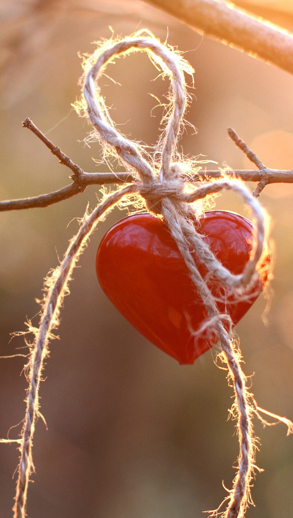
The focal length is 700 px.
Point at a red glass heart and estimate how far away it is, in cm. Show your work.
Position in the image: (167, 279)
Edges: (100, 284), (266, 271)
Size in the image = √((266 − 100)² + (284 − 271)²) = 167 px
Actual size ≈ 4.0 cm
Depth = focal length × actual size / size in the image = 700 × 4.0 / 167 = 16.8 cm
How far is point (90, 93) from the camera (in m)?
0.160
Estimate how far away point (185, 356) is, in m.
0.177
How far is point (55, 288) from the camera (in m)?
0.166
